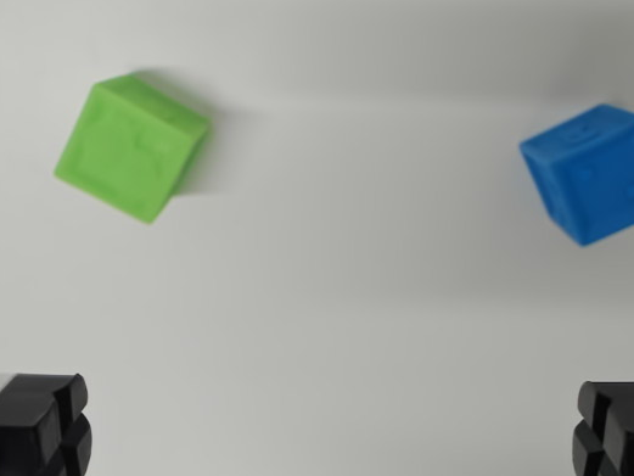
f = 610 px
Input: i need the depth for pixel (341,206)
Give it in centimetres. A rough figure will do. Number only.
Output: 38
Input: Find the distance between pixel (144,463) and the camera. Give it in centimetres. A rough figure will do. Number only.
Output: 45
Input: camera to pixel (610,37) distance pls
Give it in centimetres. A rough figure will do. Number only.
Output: 35
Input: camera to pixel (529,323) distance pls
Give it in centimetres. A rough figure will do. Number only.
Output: 41
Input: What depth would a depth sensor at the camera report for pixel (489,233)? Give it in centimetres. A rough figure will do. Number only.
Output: 39
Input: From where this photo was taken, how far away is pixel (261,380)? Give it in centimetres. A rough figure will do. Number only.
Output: 42
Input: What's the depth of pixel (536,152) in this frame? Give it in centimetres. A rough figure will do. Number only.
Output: 35
